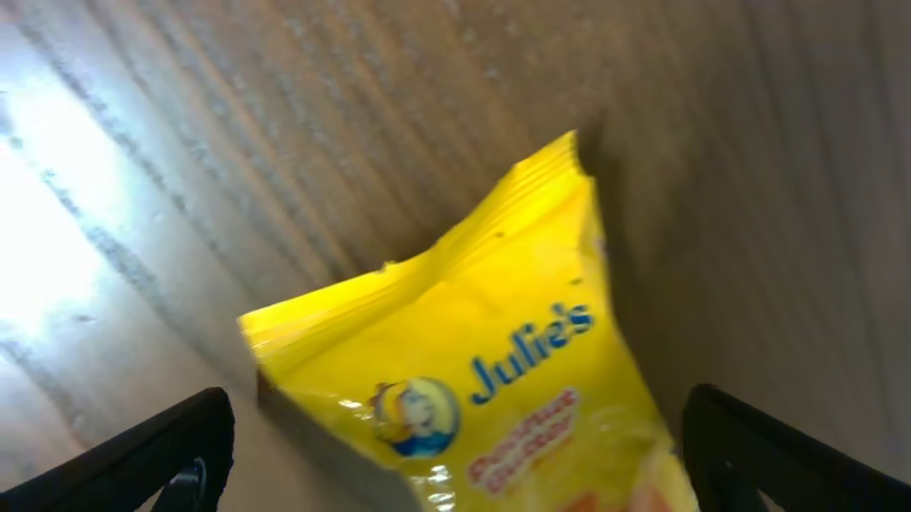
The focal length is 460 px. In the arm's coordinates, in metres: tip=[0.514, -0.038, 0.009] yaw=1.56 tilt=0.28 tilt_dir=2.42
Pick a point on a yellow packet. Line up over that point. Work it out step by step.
Yellow packet: at (450, 357)
Spot straight below the gripper: (450, 423)
Error right in the image ≈ -0.002 m
Error up in the image ≈ 0.022 m
Image right, in the arm's axes = (cos(yaw), sin(yaw)) = (cos(1.56), sin(1.56)) = (0.011, 1.000)
Image up, in the arm's axes = (-sin(yaw), cos(yaw)) = (-1.000, 0.011)
Move = error right · image right + error up · image up = -0.002 · (0.011, 1.000) + 0.022 · (-1.000, 0.011) = (-0.022, -0.002) m
Goal = tip + move = (0.514, -0.038) + (-0.022, -0.002) = (0.492, -0.040) m
Distance to move = √((-0.022)² + (-0.002)²) = 0.022 m
Lined up to begin with (within 0.02 m)? 0.022 ≥ 0.02, so no
